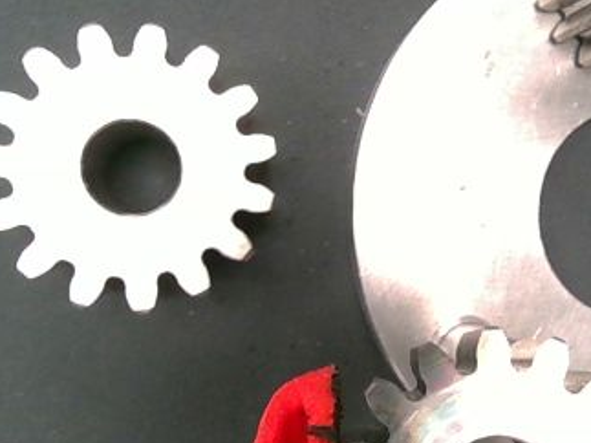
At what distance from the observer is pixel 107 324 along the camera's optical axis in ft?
0.54

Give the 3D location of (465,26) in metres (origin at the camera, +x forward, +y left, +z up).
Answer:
(0.159, -0.039, 0.044)

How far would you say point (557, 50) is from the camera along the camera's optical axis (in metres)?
0.16

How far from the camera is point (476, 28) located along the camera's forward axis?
15.9 centimetres

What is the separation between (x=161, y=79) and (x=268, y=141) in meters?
0.02

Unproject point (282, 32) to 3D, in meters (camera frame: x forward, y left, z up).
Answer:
(0.167, 0.003, 0.043)

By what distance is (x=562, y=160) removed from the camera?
16.9 cm

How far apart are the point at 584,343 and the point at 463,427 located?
9.4 cm

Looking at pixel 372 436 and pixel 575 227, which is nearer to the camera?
pixel 372 436

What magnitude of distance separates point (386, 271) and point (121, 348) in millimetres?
60

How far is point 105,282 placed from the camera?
0.442 ft

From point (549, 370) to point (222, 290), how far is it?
0.09m

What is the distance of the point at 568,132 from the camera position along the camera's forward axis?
0.16 meters

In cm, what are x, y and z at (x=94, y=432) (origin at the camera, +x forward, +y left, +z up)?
(16.3, 4.3, -4.6)

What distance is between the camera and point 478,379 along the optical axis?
0.279 ft

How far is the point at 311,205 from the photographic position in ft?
0.55

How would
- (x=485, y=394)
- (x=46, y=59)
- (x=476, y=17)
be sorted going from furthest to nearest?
(x=476, y=17)
(x=46, y=59)
(x=485, y=394)

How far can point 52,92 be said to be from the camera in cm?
13.1

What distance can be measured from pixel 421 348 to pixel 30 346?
103mm

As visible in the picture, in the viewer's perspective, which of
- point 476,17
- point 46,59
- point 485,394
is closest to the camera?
point 485,394

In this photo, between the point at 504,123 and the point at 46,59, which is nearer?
the point at 46,59

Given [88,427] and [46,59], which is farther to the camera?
[88,427]

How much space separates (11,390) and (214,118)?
0.250ft
